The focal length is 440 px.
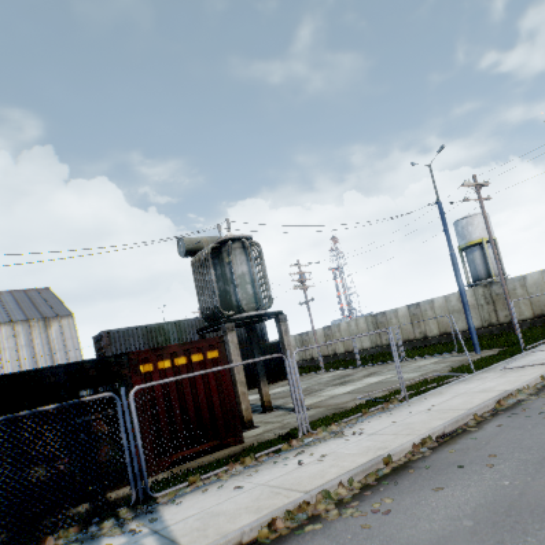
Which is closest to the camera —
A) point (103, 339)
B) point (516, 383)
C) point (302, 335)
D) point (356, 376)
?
point (516, 383)

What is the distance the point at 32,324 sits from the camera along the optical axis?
5043 cm

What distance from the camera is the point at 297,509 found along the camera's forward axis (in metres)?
6.30

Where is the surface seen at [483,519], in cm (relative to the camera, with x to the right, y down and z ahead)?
(247, 290, 472)

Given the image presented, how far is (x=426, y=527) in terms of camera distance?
193 inches

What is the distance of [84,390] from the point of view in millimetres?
10329

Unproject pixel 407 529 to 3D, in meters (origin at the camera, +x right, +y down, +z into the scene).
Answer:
(1.64, 3.13, 5.00)

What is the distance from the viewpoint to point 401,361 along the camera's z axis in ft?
87.0

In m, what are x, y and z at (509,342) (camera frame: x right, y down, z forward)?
(11.89, 3.56, 20.49)

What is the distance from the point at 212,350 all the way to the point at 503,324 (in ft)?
77.0

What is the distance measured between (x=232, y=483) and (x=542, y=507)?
5.42 m

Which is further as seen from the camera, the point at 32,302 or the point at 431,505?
the point at 32,302

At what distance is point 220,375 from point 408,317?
2575 centimetres

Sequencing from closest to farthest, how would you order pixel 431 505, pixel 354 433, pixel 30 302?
pixel 431 505, pixel 354 433, pixel 30 302

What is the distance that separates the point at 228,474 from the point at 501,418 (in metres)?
5.84

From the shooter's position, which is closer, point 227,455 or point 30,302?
point 227,455

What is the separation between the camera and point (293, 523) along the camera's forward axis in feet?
19.9

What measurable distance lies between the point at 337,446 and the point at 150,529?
12.8 feet

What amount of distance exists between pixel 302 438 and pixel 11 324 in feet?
159

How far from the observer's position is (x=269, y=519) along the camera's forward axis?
607 centimetres

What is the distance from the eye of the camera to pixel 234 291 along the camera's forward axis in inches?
610

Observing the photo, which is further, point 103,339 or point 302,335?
point 302,335

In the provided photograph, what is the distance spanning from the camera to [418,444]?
798 centimetres
